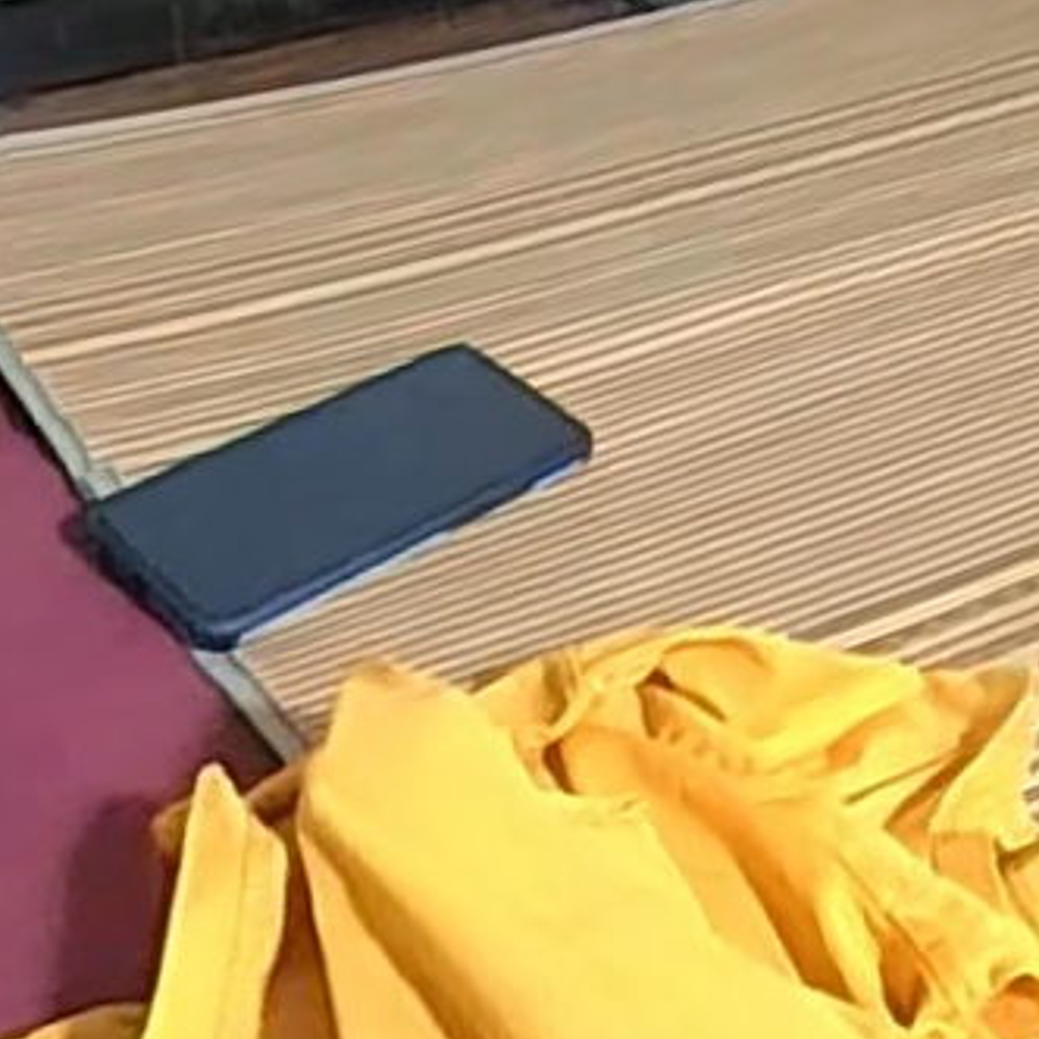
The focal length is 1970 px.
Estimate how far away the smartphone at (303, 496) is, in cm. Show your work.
Edges: (126, 591), (550, 398)
True size across the line of sight: about 15.7 cm
Size in the image = sqrt((550 - 126)^2 + (591 - 398)^2) = 466 px
Distance from the camera = focal length * true size / size in the image = 1970 * 15.7 / 466 = 66.4 cm
